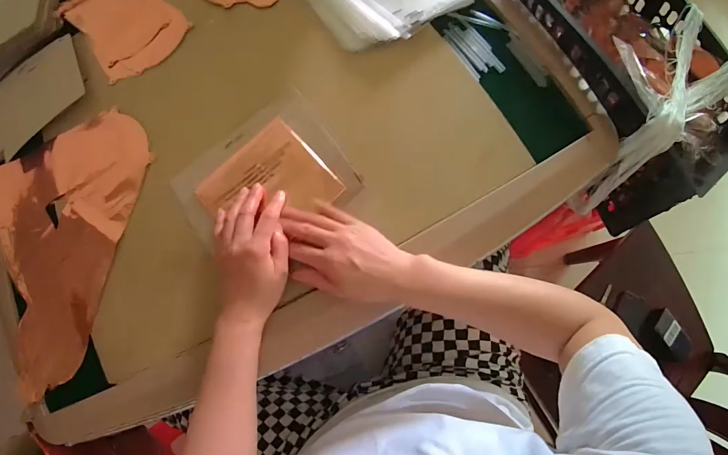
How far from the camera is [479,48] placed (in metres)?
0.524

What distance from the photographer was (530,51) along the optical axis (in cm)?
51.4

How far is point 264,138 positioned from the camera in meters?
0.487

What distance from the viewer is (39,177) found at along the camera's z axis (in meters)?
0.495

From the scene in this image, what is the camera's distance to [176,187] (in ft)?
1.580

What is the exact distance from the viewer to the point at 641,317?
78.0 cm

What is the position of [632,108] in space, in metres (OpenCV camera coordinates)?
(0.358, -0.150, 0.454)

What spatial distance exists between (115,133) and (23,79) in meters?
0.270

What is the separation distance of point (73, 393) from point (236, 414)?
272 mm

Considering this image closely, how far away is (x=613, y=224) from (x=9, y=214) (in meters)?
1.018

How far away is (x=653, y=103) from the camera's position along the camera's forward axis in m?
0.430

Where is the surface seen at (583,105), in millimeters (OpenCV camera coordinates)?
(303, -161, 499)

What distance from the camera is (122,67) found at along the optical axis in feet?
1.739

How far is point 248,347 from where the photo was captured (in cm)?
40.0

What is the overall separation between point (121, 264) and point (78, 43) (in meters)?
0.403

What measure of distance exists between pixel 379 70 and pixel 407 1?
119mm

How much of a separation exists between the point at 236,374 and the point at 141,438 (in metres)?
0.458

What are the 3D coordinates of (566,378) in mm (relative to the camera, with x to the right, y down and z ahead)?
(164, 119, 291)
